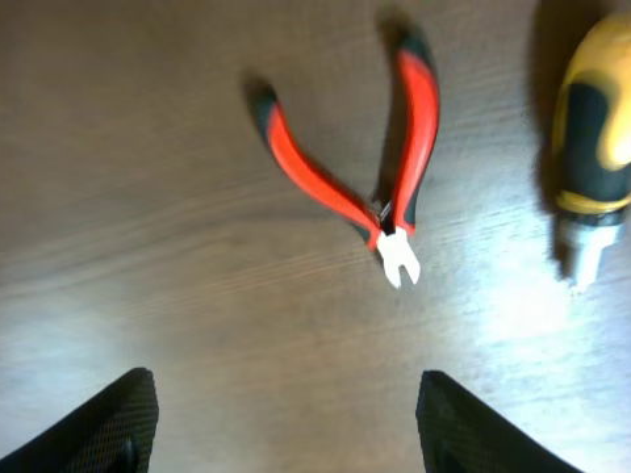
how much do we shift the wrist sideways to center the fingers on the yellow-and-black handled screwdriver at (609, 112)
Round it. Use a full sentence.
The left/right displacement of the yellow-and-black handled screwdriver relative to the tool tip is 11 centimeters to the right.
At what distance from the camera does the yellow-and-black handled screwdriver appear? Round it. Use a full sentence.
From the lens, the yellow-and-black handled screwdriver is about 14 centimeters away.
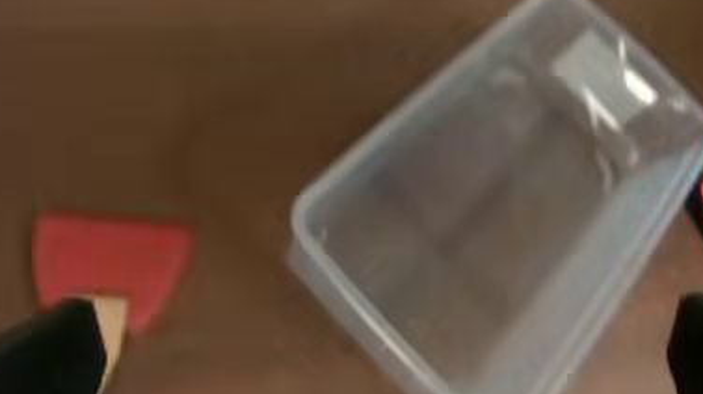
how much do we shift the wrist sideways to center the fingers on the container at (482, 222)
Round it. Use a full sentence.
The left/right displacement of the container relative to the tool tip is 7 centimeters to the right.
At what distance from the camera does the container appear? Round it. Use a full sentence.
From the lens, the container is about 49 centimeters away.
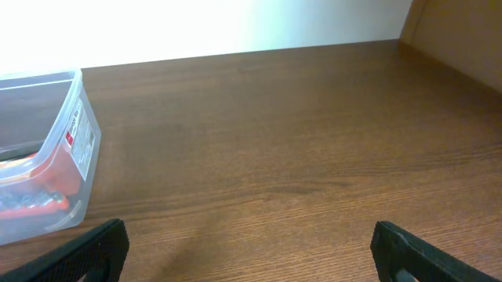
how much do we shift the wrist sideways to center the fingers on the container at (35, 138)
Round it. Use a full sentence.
The left/right displacement of the container relative to the tool tip is 30 centimeters to the left.
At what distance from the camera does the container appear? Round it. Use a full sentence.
From the lens, the container is about 35 centimeters away.
